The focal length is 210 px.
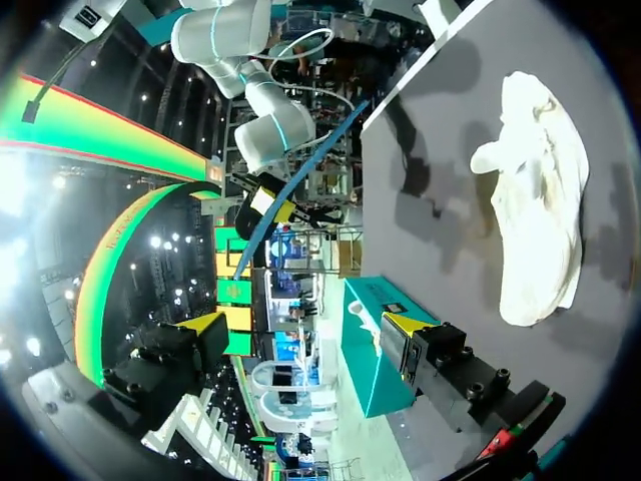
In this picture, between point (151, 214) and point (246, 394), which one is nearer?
point (151, 214)

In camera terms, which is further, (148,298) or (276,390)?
(276,390)

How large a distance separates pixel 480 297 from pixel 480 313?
28 mm

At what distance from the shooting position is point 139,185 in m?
3.666

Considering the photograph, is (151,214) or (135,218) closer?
(135,218)

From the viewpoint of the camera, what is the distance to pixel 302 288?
6.362 m

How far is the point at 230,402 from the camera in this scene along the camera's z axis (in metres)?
5.786

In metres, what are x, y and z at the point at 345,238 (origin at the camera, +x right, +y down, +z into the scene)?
(0.512, -0.017, 3.465)

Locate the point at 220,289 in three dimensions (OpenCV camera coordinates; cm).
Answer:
(-301.3, 159.0, 628.8)

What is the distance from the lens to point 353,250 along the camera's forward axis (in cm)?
312.7

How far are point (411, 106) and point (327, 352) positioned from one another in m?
5.658

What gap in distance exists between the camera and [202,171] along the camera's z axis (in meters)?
4.988

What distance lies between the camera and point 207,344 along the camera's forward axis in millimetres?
75

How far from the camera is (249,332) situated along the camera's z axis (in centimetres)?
627.0

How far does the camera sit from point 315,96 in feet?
7.468

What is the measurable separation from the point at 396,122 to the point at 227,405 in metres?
9.089

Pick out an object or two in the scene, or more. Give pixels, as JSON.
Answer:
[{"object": "shoe", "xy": [536, 200]}]

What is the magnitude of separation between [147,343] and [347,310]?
729 millimetres
